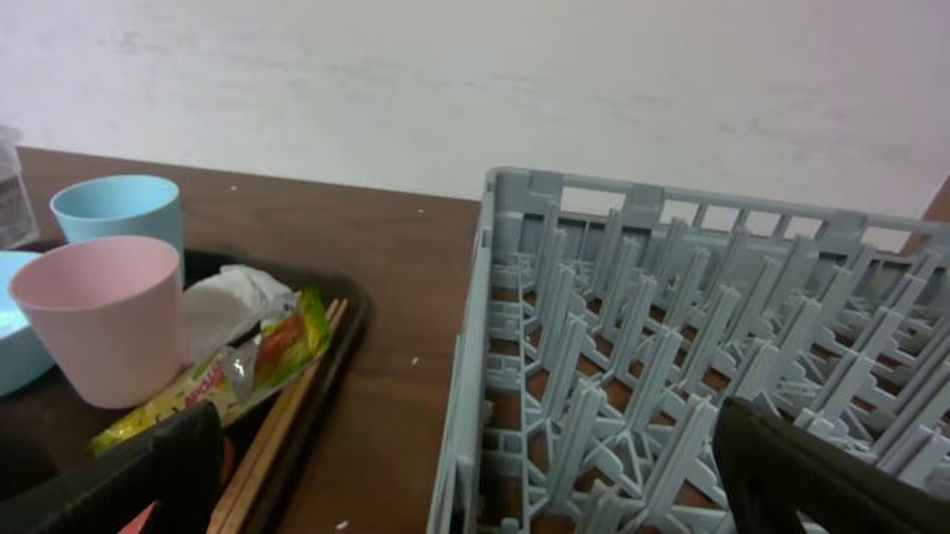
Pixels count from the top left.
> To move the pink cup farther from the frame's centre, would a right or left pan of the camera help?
Right
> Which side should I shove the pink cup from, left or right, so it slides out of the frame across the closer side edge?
Right
